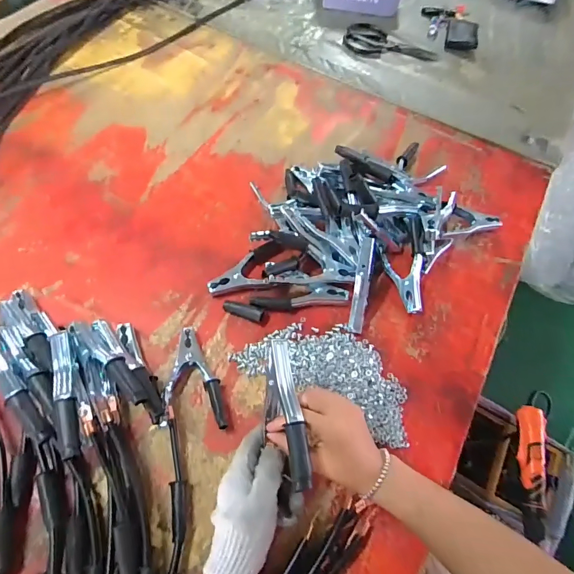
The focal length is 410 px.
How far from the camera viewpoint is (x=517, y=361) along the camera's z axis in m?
1.626

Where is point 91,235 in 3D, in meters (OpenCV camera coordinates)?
(-0.318, -0.084, 0.663)

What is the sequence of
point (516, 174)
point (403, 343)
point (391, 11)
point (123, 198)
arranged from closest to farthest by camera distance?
point (403, 343)
point (123, 198)
point (516, 174)
point (391, 11)

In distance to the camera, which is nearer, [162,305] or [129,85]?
[162,305]

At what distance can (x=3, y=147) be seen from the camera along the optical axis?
0.740 meters

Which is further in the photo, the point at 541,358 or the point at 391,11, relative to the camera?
the point at 541,358

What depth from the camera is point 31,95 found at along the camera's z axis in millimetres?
812

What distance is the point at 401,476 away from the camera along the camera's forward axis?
0.418m

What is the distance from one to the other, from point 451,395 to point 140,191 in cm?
60.6

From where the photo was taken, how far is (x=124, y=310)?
60.1 centimetres

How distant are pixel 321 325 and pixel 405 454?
207 mm

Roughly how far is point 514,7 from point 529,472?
1285 mm

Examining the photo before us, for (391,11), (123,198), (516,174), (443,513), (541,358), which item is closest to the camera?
(443,513)

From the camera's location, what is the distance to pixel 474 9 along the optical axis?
114.9 cm

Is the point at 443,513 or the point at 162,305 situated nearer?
the point at 443,513

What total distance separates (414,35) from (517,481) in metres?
1.067

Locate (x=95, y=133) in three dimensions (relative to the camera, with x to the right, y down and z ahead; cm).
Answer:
(-36.5, -29.3, 77.5)

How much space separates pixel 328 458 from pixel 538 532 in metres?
0.565

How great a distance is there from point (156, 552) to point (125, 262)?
0.398 meters

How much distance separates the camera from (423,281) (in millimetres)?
674

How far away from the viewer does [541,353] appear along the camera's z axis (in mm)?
1576

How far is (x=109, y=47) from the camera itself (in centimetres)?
92.6

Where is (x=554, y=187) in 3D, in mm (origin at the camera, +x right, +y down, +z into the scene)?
(939, -351, 1429)
